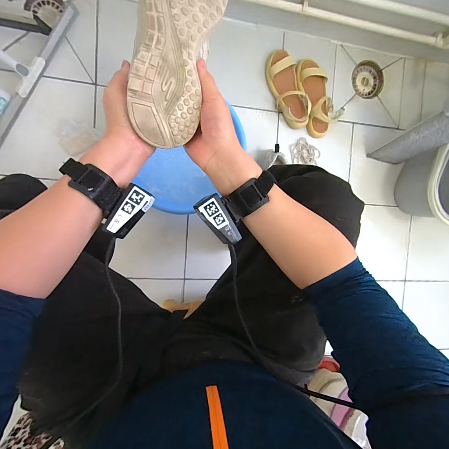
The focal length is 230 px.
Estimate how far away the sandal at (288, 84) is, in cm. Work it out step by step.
Edge pixels: (273, 52), (301, 128)
True size ≈ 28.0 cm
Size in the image = √((301 - 273)² + (128 - 52)²) = 81 px
Distance = focal length · true size / size in the image = 230 · 28.0 / 81 = 79.5 cm
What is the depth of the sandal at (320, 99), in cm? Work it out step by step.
Edge pixels: (307, 59), (322, 137)
True size ≈ 28.0 cm
Size in the image = √((322 - 307)² + (137 - 59)²) = 79 px
Distance = focal length · true size / size in the image = 230 · 28.0 / 79 = 81.5 cm
